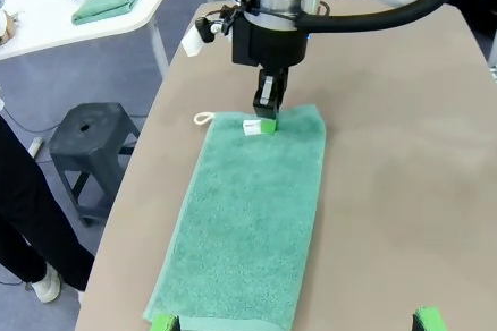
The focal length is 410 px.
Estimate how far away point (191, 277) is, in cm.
46.1
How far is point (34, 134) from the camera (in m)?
1.986
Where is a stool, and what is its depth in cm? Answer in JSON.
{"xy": [86, 144], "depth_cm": 129.7}
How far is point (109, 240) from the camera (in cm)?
50.4
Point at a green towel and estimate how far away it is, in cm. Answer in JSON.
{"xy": [230, 280], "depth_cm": 45.6}
